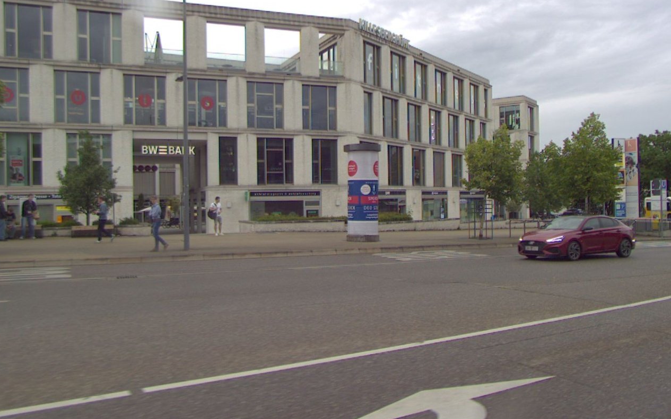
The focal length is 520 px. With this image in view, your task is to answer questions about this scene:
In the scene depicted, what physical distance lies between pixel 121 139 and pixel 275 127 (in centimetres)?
1072

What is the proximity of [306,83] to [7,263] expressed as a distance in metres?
28.1

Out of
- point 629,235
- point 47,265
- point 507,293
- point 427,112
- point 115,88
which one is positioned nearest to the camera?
point 507,293

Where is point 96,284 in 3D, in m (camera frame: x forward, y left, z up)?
(10.46, 4.86, -1.47)

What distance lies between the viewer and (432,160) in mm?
52371

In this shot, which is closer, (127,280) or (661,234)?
(127,280)

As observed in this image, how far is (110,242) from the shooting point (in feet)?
60.9

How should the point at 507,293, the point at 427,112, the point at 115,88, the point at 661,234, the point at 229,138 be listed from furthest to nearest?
1. the point at 427,112
2. the point at 229,138
3. the point at 115,88
4. the point at 661,234
5. the point at 507,293

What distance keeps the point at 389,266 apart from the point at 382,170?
3040cm

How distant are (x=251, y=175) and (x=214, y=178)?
269 centimetres

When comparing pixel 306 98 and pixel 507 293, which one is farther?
pixel 306 98

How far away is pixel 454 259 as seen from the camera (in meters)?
16.3

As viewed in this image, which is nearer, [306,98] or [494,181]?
[494,181]

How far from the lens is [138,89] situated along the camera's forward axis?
34.7 m

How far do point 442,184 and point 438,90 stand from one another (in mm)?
9294

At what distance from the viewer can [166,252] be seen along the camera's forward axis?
16.7 meters

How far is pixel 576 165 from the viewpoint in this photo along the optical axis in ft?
94.6

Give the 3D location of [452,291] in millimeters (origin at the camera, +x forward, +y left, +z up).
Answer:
(9355, -2046, -1375)

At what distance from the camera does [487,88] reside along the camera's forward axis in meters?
63.2

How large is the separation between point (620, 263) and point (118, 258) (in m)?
14.2

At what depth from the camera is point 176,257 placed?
643 inches

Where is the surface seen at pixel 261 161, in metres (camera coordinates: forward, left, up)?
(38.18, 5.46, 3.37)

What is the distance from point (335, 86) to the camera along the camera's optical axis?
131 feet
